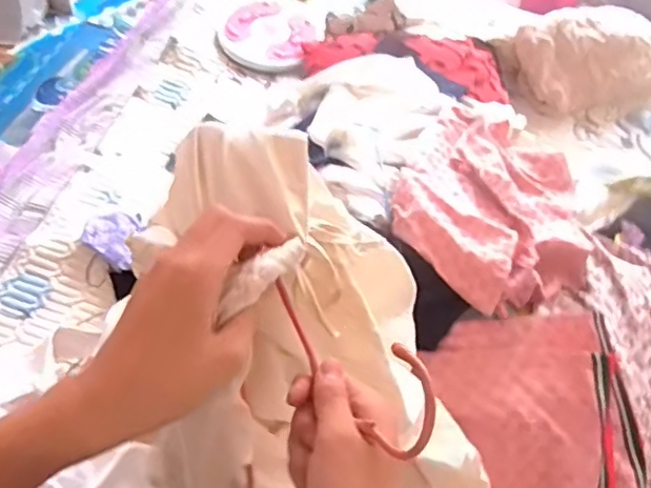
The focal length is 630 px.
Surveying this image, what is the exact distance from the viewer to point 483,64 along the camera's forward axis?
1368 millimetres

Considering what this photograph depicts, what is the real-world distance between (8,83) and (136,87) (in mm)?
759

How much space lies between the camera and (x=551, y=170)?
1156 millimetres

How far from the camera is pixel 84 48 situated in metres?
2.01

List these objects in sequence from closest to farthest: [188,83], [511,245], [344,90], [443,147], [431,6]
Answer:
[511,245], [443,147], [344,90], [188,83], [431,6]

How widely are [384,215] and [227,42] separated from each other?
0.75 meters

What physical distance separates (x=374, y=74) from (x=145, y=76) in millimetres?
531

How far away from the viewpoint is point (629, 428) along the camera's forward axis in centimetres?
89.7

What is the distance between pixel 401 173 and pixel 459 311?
0.787ft

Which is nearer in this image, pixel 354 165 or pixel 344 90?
pixel 354 165

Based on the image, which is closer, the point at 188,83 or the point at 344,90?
the point at 344,90

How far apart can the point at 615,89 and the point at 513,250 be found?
78.8cm

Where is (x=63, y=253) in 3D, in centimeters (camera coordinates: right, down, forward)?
(-48.2, 1.8, 116.1)

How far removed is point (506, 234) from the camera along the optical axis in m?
0.96

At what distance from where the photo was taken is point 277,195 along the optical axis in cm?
40.4

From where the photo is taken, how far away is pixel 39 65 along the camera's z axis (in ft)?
6.43

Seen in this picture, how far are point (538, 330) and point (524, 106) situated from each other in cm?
77.0

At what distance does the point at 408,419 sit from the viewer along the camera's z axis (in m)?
0.65

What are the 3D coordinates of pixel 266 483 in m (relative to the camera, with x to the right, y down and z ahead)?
(-0.043, 0.175, 0.465)

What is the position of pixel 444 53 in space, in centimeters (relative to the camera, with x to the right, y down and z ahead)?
(25.8, -41.5, 134.6)

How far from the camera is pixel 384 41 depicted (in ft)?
4.56

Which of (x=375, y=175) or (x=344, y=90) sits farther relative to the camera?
(x=344, y=90)

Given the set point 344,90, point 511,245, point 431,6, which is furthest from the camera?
point 431,6
